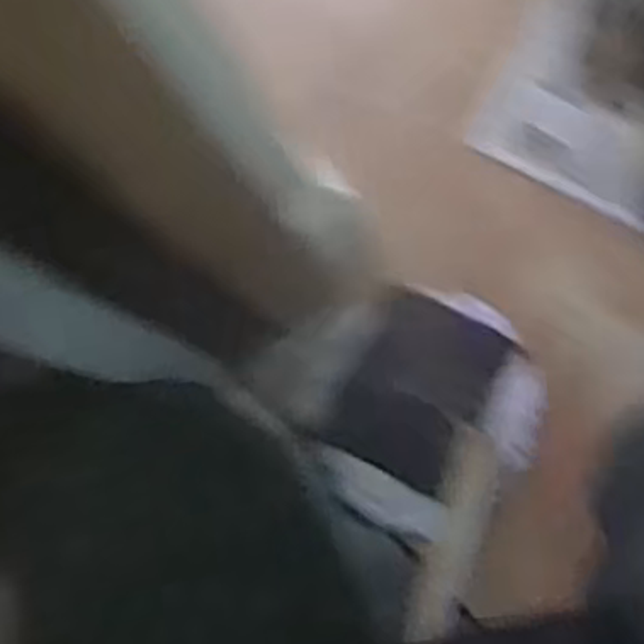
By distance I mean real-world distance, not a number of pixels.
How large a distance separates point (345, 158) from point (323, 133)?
0.104 ft

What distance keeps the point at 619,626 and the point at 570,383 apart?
325 mm

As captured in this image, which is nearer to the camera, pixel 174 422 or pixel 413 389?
pixel 174 422

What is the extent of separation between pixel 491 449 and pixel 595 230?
0.20m

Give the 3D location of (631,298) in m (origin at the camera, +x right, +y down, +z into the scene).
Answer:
(0.247, -0.019, 0.905)

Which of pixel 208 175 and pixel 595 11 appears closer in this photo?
pixel 208 175

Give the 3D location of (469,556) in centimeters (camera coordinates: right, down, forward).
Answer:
(11.5, 18.3, 88.9)

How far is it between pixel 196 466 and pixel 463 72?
0.43 m

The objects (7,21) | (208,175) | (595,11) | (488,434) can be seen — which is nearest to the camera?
(7,21)

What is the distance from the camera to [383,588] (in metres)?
0.89

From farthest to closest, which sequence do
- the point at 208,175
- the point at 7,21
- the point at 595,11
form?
the point at 595,11, the point at 208,175, the point at 7,21

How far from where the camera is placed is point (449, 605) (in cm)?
88.2

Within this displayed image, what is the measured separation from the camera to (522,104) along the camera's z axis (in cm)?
94.0

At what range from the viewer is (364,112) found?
98.5 centimetres

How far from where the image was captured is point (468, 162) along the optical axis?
0.95m

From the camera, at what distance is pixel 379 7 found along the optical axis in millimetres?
1004

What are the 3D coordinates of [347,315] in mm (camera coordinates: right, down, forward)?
(21, -5, 914)

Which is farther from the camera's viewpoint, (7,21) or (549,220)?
(549,220)

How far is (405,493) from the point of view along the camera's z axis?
2.947 ft

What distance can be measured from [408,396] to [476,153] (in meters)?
0.21

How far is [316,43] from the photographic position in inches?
39.94

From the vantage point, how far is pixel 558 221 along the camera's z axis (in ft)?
3.05

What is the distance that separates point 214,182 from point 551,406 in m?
0.46
